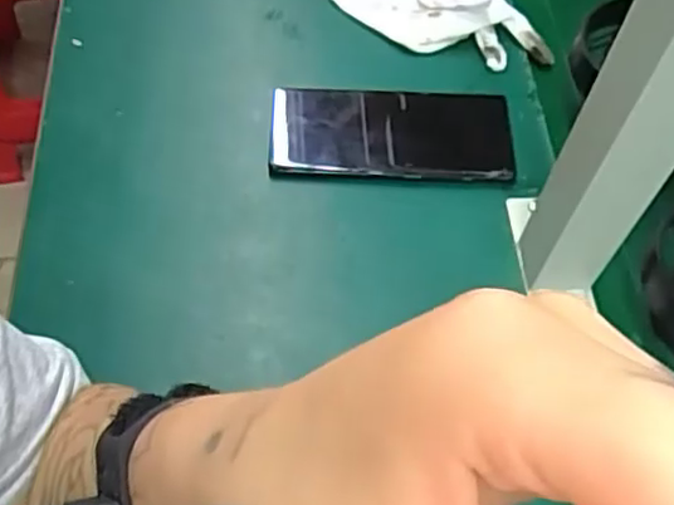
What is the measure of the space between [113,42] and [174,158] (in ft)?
0.380

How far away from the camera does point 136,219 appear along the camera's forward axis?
47.5 centimetres

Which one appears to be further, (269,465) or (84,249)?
(84,249)

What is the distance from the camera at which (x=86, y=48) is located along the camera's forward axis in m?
0.552

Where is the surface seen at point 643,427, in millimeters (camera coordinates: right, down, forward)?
(36, 21, 94)

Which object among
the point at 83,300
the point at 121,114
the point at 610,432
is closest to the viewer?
the point at 610,432

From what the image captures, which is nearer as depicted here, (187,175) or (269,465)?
(269,465)

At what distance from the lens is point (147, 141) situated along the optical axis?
1.690 feet

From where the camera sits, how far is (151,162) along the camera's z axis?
50.5 cm

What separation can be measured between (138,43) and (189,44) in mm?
36

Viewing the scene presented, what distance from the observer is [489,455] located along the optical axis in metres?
0.107

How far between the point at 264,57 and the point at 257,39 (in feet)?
0.057

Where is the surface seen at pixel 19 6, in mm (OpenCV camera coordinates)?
(-574, -445, 1383)

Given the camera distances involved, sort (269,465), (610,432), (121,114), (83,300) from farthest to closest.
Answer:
(121,114), (83,300), (269,465), (610,432)

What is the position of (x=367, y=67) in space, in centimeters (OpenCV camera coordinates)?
(2.2, -13.2, 55.0)

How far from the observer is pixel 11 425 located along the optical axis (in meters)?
0.293

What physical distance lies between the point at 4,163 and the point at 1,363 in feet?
3.597

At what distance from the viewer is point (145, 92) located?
53.7cm

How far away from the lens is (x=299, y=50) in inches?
21.92

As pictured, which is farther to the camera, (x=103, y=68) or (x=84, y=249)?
(x=103, y=68)

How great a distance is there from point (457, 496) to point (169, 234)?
384 mm

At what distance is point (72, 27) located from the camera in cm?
55.8

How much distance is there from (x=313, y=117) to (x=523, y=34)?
17.9 cm
